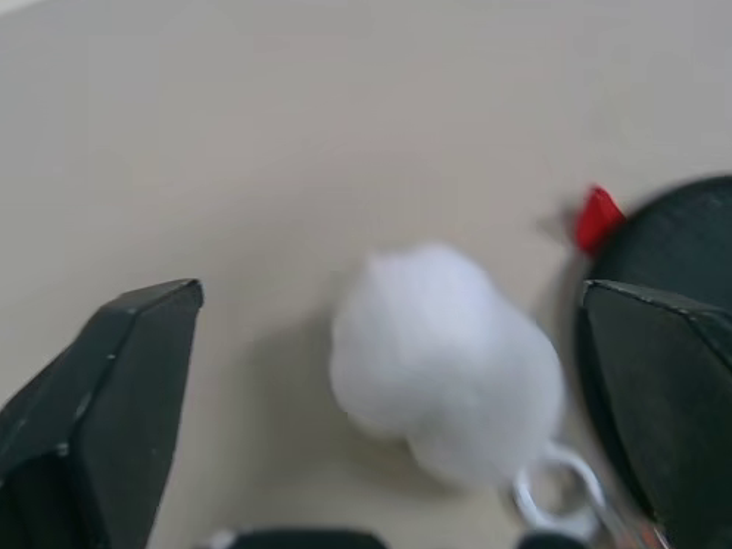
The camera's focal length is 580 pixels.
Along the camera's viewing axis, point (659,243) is 20.2 centimetres out.
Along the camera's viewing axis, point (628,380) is 8.9 centimetres out.
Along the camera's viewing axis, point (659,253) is 19.9 centimetres out.
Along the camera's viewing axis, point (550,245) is 20.4 centimetres out.
